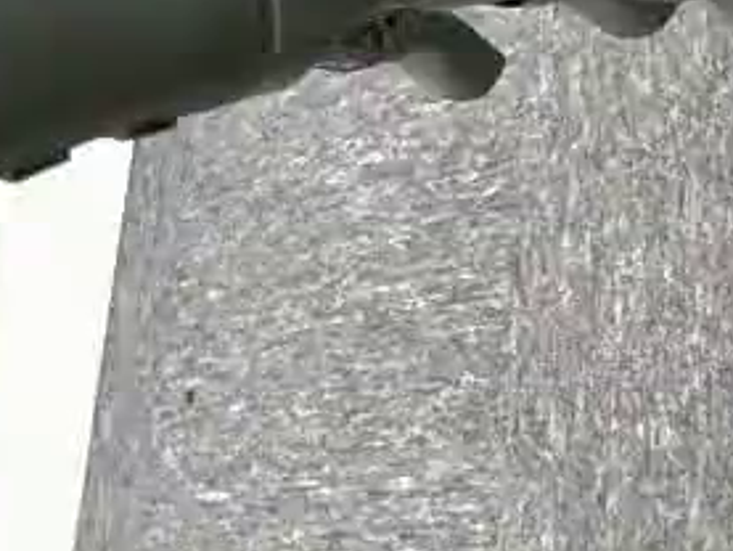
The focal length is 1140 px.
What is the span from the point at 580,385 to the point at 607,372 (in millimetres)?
24

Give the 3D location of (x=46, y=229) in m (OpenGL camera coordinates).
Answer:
(-0.318, 0.046, -1.284)

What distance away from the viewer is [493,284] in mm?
864

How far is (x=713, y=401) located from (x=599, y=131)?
0.23 m

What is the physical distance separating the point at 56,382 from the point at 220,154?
0.30 metres

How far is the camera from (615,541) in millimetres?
726

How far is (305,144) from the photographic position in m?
1.09

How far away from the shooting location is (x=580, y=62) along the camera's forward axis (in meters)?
0.84

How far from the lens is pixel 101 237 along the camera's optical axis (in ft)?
4.32

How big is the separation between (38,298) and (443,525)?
1.935 ft

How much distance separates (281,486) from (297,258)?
20.3 cm

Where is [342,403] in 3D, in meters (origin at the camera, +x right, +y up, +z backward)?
(-0.015, -0.107, -0.973)

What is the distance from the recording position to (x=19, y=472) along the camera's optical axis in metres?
1.25

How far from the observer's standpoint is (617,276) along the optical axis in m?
0.77

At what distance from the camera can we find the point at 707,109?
2.433ft

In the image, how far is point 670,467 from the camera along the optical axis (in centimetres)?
70.3

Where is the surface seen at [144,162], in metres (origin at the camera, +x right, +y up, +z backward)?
(-0.228, 0.120, -1.320)

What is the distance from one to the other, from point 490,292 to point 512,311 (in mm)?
29
